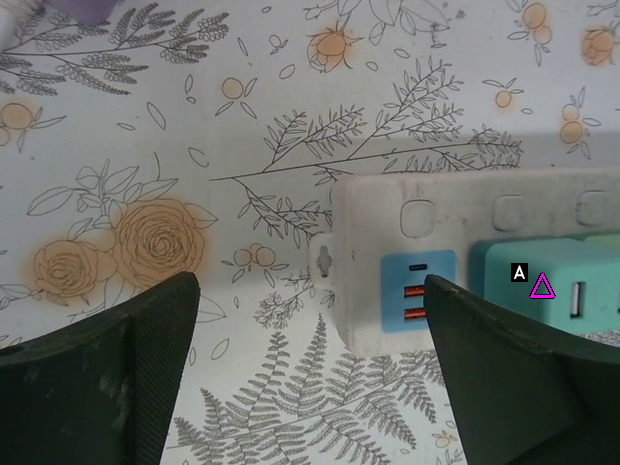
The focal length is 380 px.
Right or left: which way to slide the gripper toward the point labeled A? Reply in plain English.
The answer is right.
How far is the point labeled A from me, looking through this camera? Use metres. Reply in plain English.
Estimated at 0.122 meters.
